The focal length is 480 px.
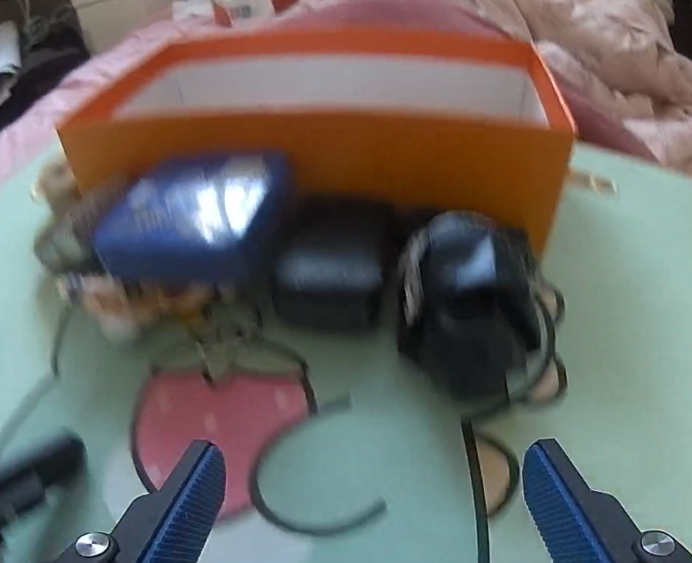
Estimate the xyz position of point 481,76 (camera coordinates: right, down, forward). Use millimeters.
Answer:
(82, -129, 269)

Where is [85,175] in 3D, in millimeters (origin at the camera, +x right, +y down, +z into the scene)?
(-139, -59, 223)

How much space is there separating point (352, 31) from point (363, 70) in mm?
27

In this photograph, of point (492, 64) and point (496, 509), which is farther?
point (492, 64)

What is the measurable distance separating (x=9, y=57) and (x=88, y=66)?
0.714 metres

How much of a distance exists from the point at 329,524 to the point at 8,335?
0.585 ft

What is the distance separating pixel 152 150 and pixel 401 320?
5.54 inches

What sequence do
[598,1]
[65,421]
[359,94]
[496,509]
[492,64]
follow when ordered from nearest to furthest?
1. [496,509]
2. [65,421]
3. [492,64]
4. [359,94]
5. [598,1]

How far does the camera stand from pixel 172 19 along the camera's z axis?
3.830 ft

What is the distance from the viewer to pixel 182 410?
0.520 ft

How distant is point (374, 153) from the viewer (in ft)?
0.626

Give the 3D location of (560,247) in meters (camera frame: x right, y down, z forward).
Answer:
(0.103, -0.018, 0.214)

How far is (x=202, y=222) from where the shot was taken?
159 mm

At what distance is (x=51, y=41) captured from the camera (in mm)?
1411

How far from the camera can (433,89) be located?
281 millimetres

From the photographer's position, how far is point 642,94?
552mm

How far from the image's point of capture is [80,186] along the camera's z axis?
0.229m

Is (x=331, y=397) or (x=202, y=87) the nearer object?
(x=331, y=397)

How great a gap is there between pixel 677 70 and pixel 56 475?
2.603ft

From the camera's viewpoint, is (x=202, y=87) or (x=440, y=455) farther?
(x=202, y=87)

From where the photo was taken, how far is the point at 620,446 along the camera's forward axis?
0.137m

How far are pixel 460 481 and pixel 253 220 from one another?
11.0 centimetres

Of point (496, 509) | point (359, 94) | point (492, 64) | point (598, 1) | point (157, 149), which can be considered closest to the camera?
point (496, 509)
